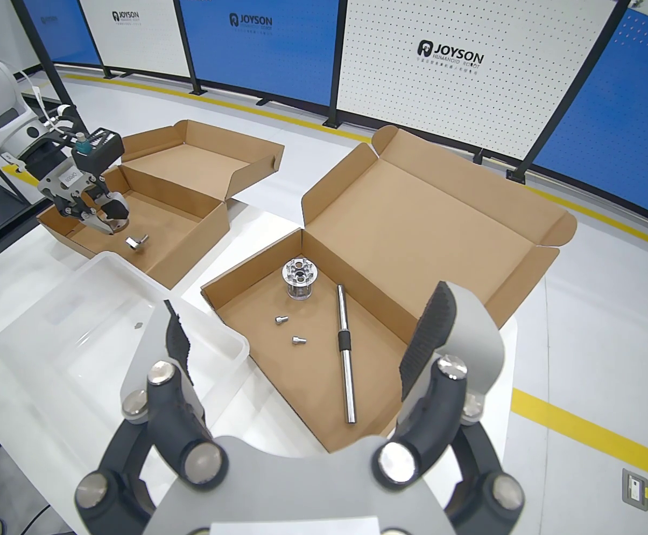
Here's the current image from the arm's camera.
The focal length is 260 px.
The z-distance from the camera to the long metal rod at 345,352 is 39 cm.
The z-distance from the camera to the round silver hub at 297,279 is 42 cm.
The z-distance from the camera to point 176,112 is 176 cm.
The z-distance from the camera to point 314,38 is 148 cm.
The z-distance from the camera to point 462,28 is 121 cm.
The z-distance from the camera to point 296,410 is 33 cm.
